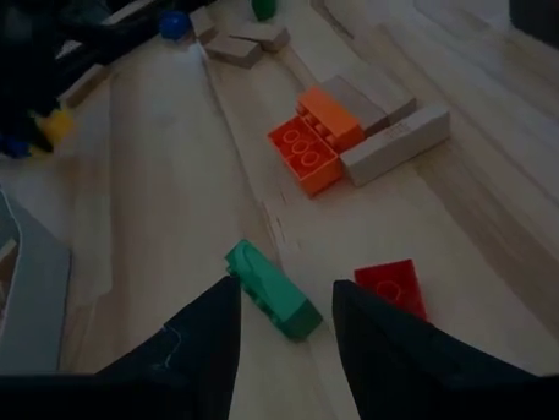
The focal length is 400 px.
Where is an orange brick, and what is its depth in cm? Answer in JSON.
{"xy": [313, 136], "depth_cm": 30.2}
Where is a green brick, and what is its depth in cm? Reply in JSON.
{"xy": [274, 290], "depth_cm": 22.7}
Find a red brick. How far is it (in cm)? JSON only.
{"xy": [389, 285], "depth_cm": 21.2}
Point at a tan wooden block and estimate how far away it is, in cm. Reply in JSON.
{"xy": [395, 145], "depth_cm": 26.8}
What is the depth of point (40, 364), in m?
0.29
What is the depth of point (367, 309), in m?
0.08
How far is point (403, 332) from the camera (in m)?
0.07
